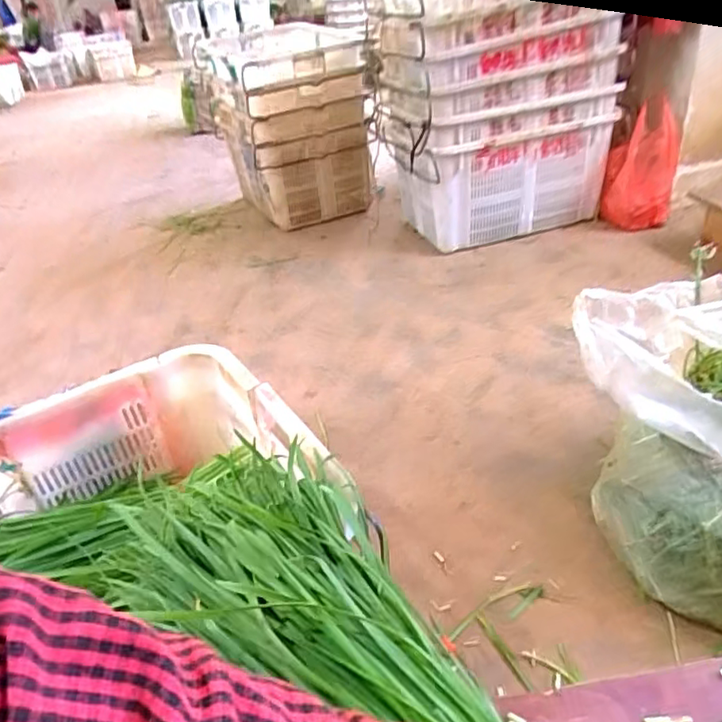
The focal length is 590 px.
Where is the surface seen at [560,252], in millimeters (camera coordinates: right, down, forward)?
(552, -300, 1623)

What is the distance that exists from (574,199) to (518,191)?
0.593ft

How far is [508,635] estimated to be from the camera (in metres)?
0.813

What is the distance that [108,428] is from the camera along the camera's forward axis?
2.746 feet

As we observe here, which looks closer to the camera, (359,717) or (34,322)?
(359,717)

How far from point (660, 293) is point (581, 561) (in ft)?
1.380

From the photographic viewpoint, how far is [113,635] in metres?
0.262

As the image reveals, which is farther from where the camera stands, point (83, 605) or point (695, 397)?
point (695, 397)

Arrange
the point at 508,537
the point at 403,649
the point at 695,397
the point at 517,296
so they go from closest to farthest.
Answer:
the point at 403,649
the point at 695,397
the point at 508,537
the point at 517,296

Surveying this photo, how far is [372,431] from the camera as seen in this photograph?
3.870ft

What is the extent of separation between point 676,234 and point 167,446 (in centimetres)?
154.3

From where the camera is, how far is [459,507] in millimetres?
1017

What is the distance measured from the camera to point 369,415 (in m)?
1.216

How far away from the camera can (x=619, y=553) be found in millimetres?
850

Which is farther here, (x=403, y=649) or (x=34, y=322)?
(x=34, y=322)

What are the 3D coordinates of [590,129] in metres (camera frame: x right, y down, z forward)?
(0.637, -0.642, 1.627)

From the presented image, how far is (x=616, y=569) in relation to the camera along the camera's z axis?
0.844 m

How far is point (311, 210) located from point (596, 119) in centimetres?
87.7

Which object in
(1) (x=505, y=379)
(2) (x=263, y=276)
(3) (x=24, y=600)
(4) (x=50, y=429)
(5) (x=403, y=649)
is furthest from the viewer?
(2) (x=263, y=276)

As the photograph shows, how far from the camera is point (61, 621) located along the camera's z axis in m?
0.255

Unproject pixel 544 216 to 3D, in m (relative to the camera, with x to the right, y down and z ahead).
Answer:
(0.553, -0.436, 1.764)

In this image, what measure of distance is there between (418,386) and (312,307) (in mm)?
434

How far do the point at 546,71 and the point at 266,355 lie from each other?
3.376ft
